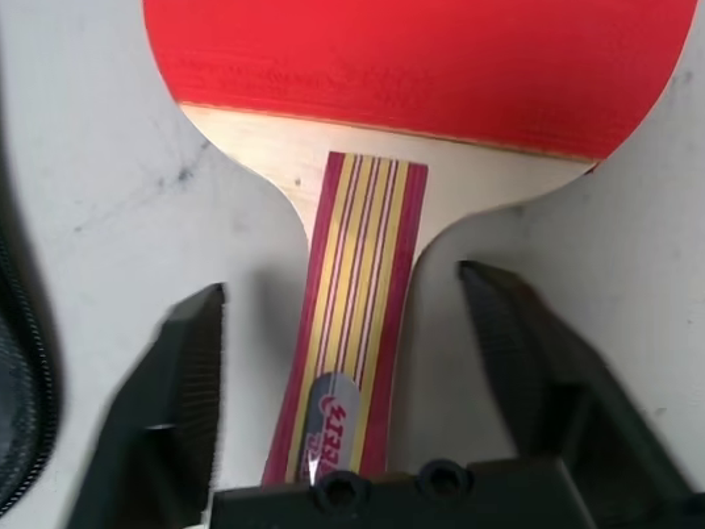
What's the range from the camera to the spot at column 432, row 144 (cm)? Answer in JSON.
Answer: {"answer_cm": 14.0}
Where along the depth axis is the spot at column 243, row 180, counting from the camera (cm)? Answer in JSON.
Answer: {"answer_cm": 16.2}
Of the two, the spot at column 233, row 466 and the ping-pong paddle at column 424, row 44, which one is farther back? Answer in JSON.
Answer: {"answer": "spot at column 233, row 466"}
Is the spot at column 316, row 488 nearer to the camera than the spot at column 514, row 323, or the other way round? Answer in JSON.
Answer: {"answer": "spot at column 316, row 488"}
